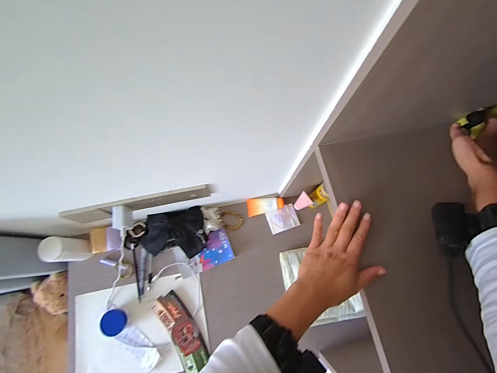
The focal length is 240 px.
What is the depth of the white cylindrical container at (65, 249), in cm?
65.6
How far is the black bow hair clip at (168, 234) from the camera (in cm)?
71.4
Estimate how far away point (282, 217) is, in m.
0.768
